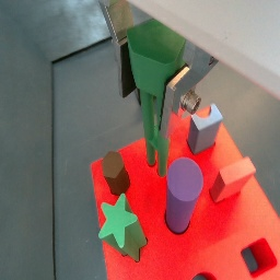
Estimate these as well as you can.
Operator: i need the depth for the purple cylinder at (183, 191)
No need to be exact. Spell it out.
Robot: fifteen centimetres
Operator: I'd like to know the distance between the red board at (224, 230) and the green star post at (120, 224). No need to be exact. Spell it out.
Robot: sixteen centimetres
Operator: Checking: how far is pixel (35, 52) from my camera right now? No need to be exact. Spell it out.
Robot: forty-seven centimetres
